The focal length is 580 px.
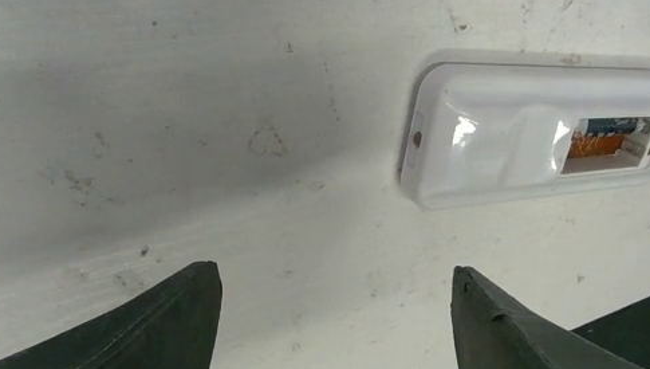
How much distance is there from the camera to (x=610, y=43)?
22.1cm

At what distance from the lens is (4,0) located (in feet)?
0.434

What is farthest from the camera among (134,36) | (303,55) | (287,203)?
(287,203)

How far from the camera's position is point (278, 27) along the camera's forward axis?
16.2cm

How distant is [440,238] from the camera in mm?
229

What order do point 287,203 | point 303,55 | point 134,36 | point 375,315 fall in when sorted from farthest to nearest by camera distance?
point 375,315 → point 287,203 → point 303,55 → point 134,36

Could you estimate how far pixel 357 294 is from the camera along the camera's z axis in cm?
22.2

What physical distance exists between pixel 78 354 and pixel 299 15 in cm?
10.9

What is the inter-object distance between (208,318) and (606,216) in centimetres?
21.3

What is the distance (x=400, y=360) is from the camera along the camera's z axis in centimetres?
25.3

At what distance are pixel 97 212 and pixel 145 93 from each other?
36mm

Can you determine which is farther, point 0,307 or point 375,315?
point 375,315

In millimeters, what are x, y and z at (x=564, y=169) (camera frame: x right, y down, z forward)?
(89, -5, 211)

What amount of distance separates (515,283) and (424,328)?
0.166ft

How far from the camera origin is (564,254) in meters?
0.273

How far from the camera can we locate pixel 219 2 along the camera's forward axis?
152 mm

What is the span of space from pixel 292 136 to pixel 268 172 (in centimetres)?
1.3

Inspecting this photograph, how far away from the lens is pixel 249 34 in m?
0.159

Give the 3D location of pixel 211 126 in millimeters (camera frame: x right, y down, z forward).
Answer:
(-32, -16, 166)

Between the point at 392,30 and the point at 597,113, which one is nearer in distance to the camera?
the point at 392,30

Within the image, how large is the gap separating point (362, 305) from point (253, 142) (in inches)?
3.41

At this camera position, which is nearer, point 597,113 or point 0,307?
point 0,307

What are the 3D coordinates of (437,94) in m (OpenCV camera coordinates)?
(0.035, -0.028, 0.180)
